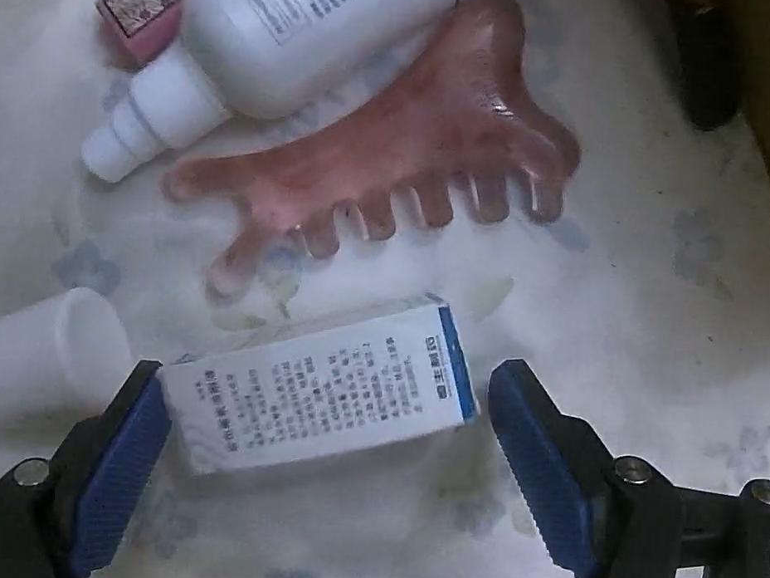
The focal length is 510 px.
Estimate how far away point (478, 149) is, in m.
0.102
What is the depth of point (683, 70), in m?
0.098
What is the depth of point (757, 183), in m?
0.096
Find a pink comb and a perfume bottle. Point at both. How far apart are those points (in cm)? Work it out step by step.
Pink comb: pixel (460, 116), depth: about 10.3 cm
Perfume bottle: pixel (142, 11), depth: about 10.6 cm
Difference across the image: about 7.6 cm
Depth difference = 10.6 - 10.3 = 0.3 cm
Total distance = sqrt(difference across the image^2 + depth difference^2) = sqrt(7.6^2 + 0.3^2) = 7.6 cm
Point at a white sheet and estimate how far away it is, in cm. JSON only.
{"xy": [654, 307], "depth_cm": 9.9}
